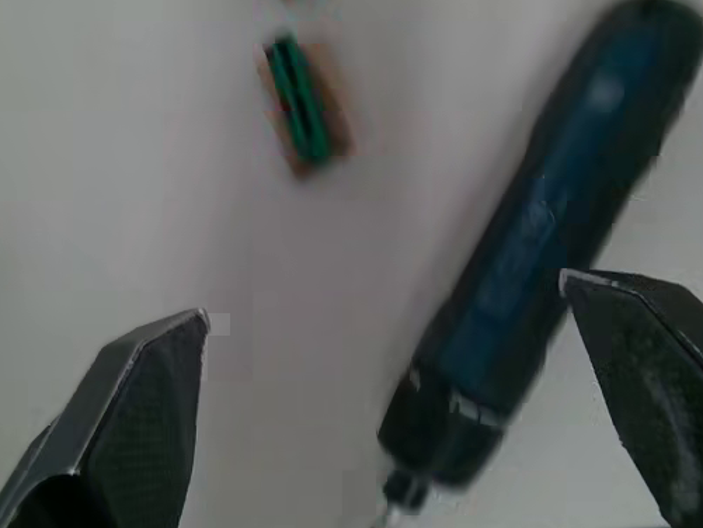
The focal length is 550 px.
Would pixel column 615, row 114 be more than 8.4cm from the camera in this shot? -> Yep.
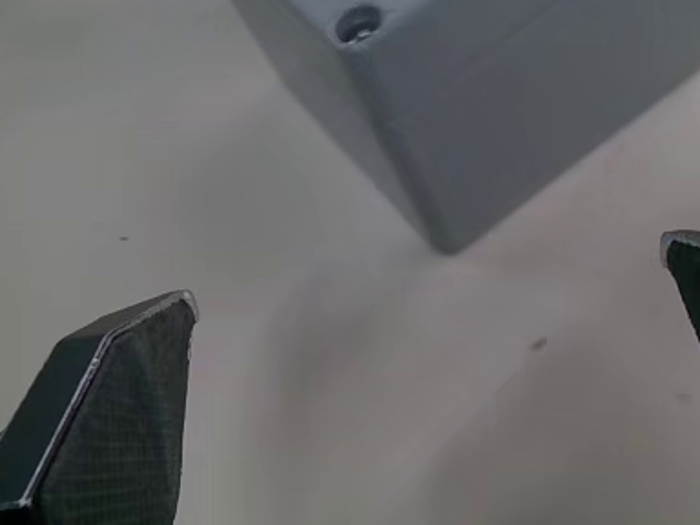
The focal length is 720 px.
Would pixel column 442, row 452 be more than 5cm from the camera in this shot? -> Yep.
